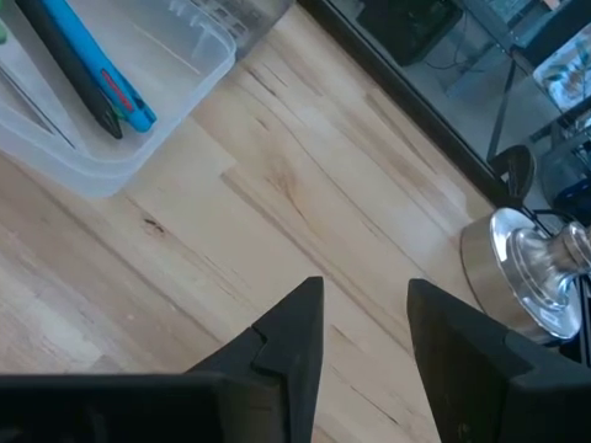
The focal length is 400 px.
The Euclidean distance from the gripper fingertips to the blue pen at (120, 91) is 17.5 cm.
The remaining forward travel before the fingers are even with the dark pen at (89, 91) is 11.5 cm.
Horizontally, the dark pen at (89, 91) is offset from the gripper to the left.
In the wrist camera view, aligning the jaws with the scissors at (53, 118) takes a move of 14.3 cm to the left and 3.7 cm up.
The forward offset of the scissors at (53, 118) from the gripper's fingertips along the gripper's axis is 9.8 cm.
